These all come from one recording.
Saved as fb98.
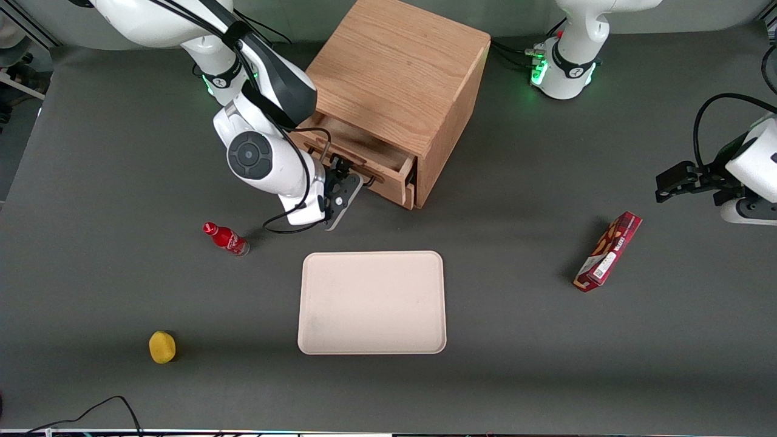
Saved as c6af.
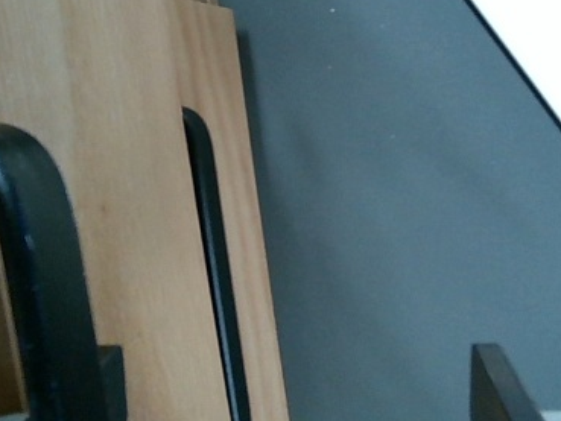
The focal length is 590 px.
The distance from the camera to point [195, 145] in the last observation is 263 millimetres.
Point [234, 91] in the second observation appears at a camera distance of 356 millimetres.
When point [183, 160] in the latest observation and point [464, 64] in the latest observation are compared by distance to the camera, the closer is point [183, 160] in the latest observation.
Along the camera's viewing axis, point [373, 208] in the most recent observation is 372 millimetres out.
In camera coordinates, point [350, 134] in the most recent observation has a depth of 367 millimetres.
